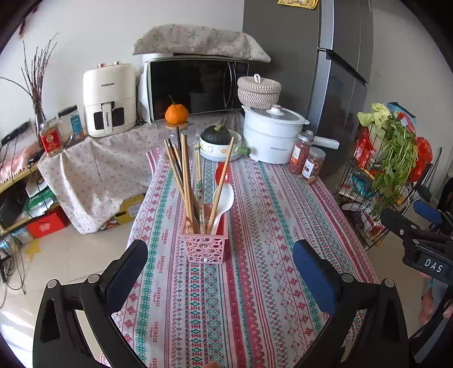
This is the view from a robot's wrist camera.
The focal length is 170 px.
If an opening were sized for the green squash but the white electric pot @ 271,130 needed to pass through, would it be too wide or too narrow?
Too narrow
Suppose the length of the white electric pot @ 271,130 minus the length of the green squash came out above zero. Must something have gone wrong?
No
